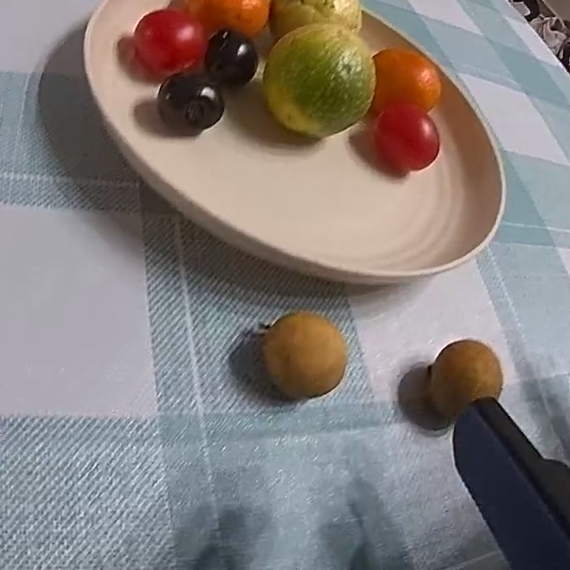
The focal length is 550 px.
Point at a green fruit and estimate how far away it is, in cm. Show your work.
Location: (320, 76)
Endpoints: (293, 30), (343, 129)
Size in pixels = √((343 - 293)² + (129 - 30)²) = 111 px
Real size ≈ 5.2 cm
Distance from the camera = focal length × real size / size in pixels = 550 × 5.2 / 111 = 25.8 cm
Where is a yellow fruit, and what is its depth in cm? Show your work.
Location: (306, 354)
Endpoints: (295, 312), (314, 396)
Size in pixels = √((314 - 295)² + (396 - 312)²) = 86 px
Real size ≈ 2.9 cm
Distance from the camera = focal length × real size / size in pixels = 550 × 2.9 / 86 = 18.5 cm
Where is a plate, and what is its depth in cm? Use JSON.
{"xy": [306, 205], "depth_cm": 24.7}
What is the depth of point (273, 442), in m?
0.180
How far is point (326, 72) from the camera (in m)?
0.236
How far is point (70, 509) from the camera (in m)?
0.146
